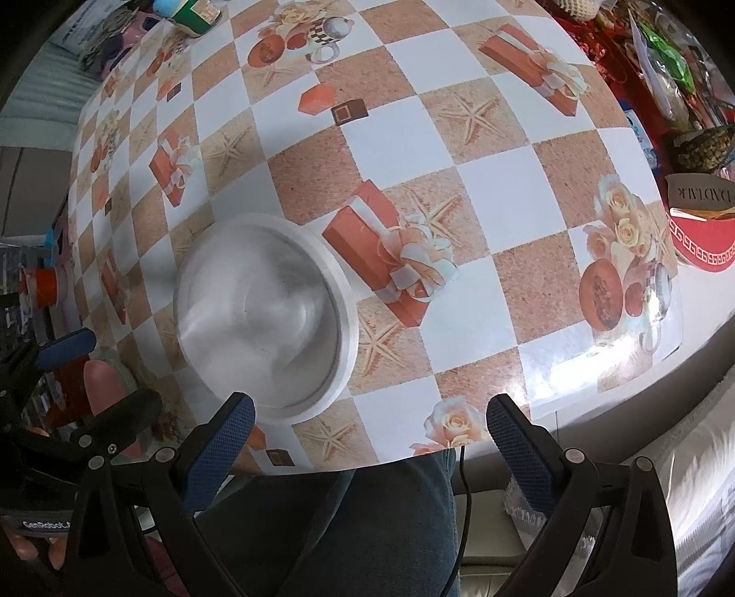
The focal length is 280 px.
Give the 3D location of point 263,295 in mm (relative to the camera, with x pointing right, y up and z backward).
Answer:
(-78, 12, -204)

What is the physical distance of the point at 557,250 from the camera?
16.7cm

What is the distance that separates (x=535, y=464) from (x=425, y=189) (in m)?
0.176

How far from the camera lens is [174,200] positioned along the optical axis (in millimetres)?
225

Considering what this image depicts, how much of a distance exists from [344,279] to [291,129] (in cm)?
14.5

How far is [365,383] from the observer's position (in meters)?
0.215

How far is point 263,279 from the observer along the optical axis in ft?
0.656

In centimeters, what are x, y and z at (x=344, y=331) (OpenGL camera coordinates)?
(-1.2, -1.1, -15.4)

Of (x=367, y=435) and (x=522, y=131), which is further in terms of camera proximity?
(x=367, y=435)

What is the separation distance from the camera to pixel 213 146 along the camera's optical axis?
0.207 meters

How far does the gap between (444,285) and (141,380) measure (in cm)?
37.7

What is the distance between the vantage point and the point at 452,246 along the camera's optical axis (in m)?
0.185

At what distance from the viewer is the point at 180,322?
17.9 centimetres

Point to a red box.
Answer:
(698, 239)

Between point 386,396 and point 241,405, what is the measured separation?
0.447 ft

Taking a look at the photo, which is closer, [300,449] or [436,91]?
[436,91]

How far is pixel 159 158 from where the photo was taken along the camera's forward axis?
224 mm
